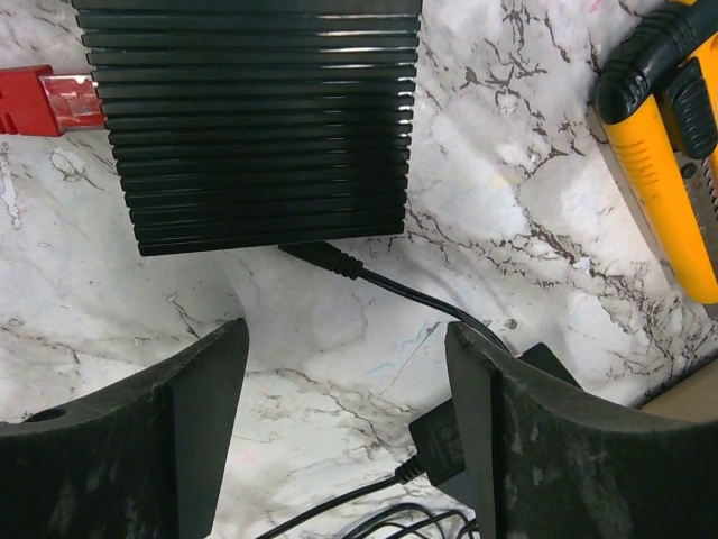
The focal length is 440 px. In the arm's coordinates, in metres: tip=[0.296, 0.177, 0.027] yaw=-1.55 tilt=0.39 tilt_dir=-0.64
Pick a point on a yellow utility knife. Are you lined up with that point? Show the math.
Yellow utility knife: pixel (656, 90)
Going straight down, the gripper lands at: (337, 308)
Error right in the picture ≈ 0.090 m
Error up in the picture ≈ 0.073 m
Picture right, in the arm's axes = (cos(yaw), sin(yaw)) = (cos(-1.55), sin(-1.55)) = (0.021, -1.000)
Picture up, in the arm's axes = (-sin(yaw), cos(yaw)) = (1.000, 0.021)
Move = error right × picture right + error up × picture up = 0.090 × (0.021, -1.000) + 0.073 × (1.000, 0.021) = (0.075, -0.088) m
Goal = tip + move = (0.296, 0.177) + (0.075, -0.088) = (0.371, 0.089) m
Length of the move = √(0.075² + (-0.088)²) = 0.116 m
Lined up (within 0.02 m)? 0.116 ≥ 0.02, so no
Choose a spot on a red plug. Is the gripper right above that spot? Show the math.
Red plug: pixel (43, 103)
Going straight down, the gripper lands at: (337, 308)
Error right in the picture ≈ -0.063 m
Error up in the picture ≈ 0.078 m
Picture right, in the arm's axes = (cos(yaw), sin(yaw)) = (cos(-1.55), sin(-1.55)) = (0.021, -1.000)
Picture up, in the arm's axes = (-sin(yaw), cos(yaw)) = (1.000, 0.021)
Move = error right × picture right + error up × picture up = -0.063 × (0.021, -1.000) + 0.078 × (1.000, 0.021) = (0.077, 0.065) m
Goal = tip + move = (0.296, 0.177) + (0.077, 0.065) = (0.373, 0.242) m
Length of the move = √(0.077² + 0.065²) = 0.101 m
Lined up (within 0.02 m)? 0.101 ≥ 0.02, so no
